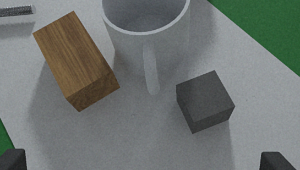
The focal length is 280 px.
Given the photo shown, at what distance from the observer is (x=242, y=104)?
273mm

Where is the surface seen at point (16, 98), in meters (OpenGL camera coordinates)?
(-0.147, -0.015, -0.300)

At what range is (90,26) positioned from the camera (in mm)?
331

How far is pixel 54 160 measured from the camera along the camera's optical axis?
267 millimetres

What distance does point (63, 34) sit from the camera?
0.282 meters

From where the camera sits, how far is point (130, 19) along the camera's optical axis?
0.319m

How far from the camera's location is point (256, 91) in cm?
27.7

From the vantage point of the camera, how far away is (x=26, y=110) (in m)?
0.293

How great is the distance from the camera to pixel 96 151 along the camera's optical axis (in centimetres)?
26.7

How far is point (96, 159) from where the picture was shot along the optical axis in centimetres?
26.4
